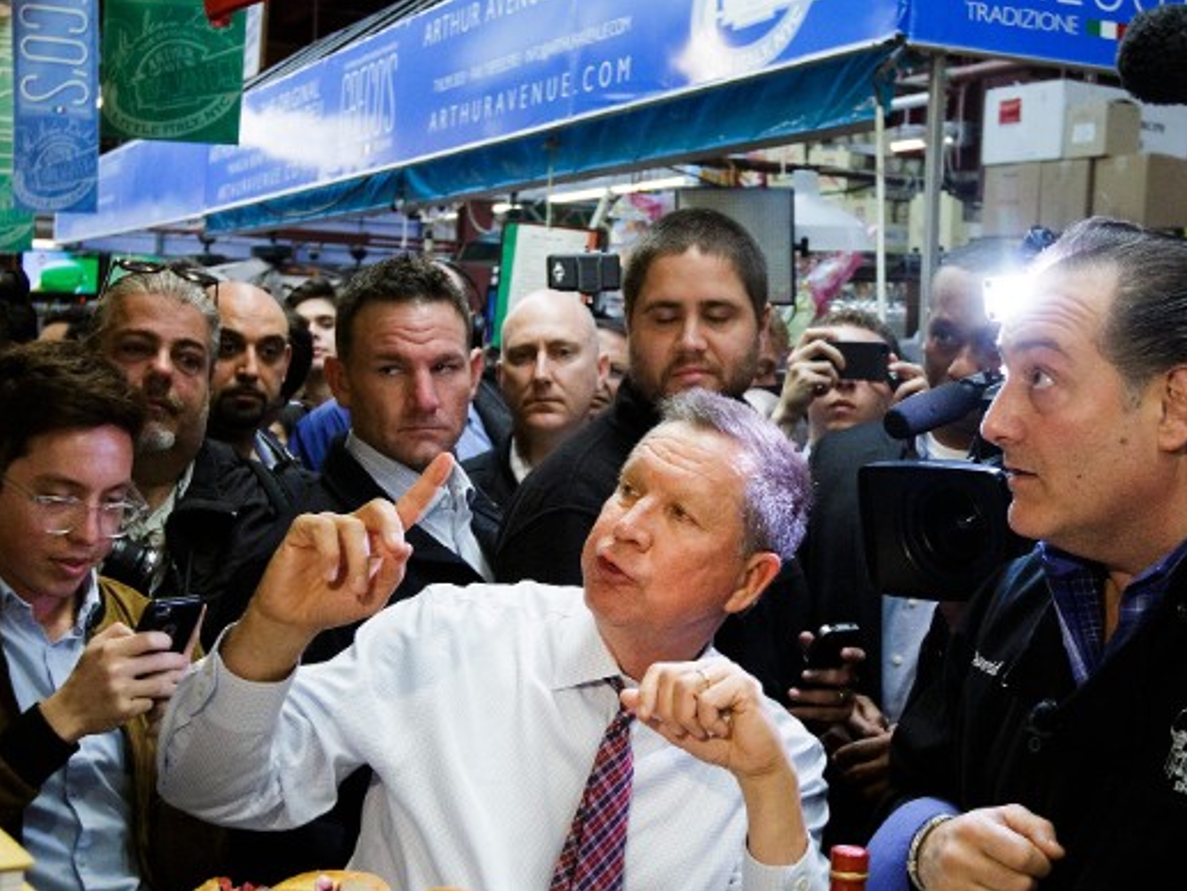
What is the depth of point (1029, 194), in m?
5.531
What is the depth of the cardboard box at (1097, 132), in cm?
525.4
